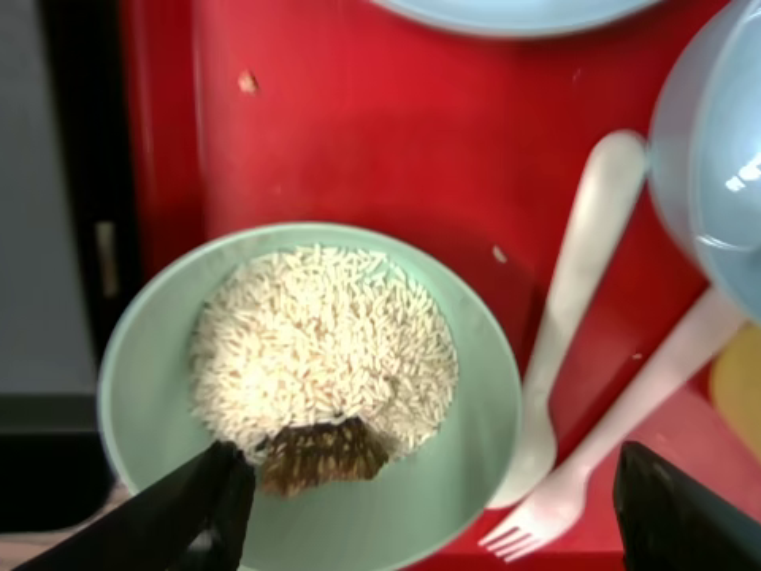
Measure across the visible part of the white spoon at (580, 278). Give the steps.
Physical span: about 15.6 cm
Edge pixels: (509, 505), (627, 132)
Span in pixels = sqrt((627 - 509)^2 + (505 - 132)^2) = 391 px
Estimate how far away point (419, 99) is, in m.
0.169
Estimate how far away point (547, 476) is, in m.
0.219
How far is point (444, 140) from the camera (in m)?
0.174
